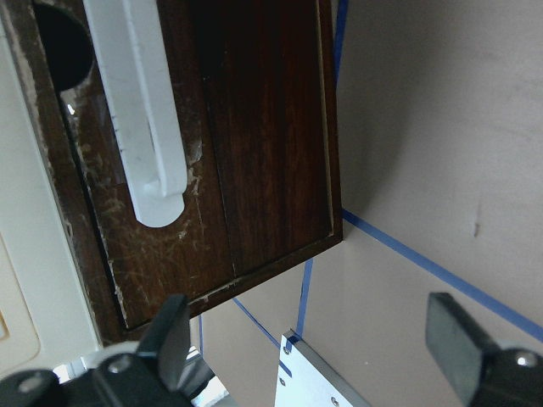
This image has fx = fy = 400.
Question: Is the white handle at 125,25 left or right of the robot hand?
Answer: Left

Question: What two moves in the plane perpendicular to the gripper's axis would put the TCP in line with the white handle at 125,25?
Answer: Left 8.8cm / up 11.6cm

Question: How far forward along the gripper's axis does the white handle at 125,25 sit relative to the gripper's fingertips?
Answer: 5.9cm

